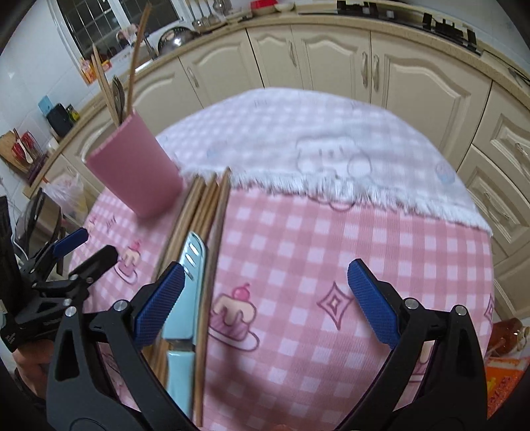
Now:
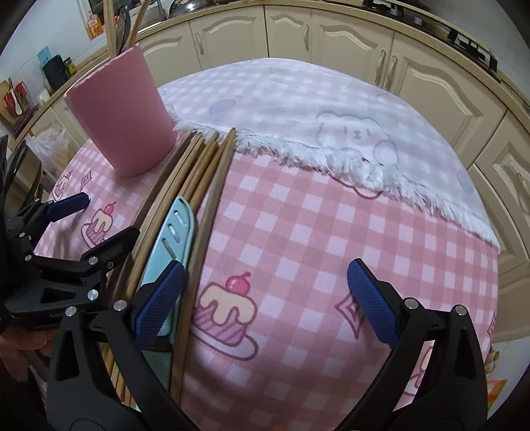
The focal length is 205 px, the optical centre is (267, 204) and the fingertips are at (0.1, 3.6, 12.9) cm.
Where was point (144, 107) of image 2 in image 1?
[152, 163]
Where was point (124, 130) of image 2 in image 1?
[138, 183]
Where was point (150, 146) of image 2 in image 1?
[162, 191]
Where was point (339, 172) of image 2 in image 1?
[314, 193]
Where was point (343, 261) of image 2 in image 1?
[322, 267]
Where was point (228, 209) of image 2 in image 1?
[229, 236]
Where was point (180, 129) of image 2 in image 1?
[185, 174]
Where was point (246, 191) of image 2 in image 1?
[242, 219]
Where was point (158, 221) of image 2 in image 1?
[177, 252]
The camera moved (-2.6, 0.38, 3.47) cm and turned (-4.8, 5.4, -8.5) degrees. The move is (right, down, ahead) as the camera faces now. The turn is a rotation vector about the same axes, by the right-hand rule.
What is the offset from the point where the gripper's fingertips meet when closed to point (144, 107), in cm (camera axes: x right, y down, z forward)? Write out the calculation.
Same point in image 1: (152, 163)
Lens distortion: too large to triangulate
Depth by eye ≈ 13.4 cm
Right of the camera ≈ -10.1 cm
Down from the camera ≈ -8.0 cm
From the fingertips = (right, down, depth) − fingertips = (-10.1, -8.0, 13.4) − (0.1, 3.6, 12.9) = (-10.2, -11.6, 0.5) cm
Between the fingers? no
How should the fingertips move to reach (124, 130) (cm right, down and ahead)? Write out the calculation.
Same point in image 1: (138, 183)
Lens distortion: too large to triangulate
Depth by eye ≈ 12.8 cm
Right of the camera ≈ -11.5 cm
Down from the camera ≈ -6.0 cm
From the fingertips = (right, down, depth) − fingertips = (-11.5, -6.0, 12.8) − (0.1, 3.6, 12.9) = (-11.6, -9.6, -0.1) cm
Between the fingers? no
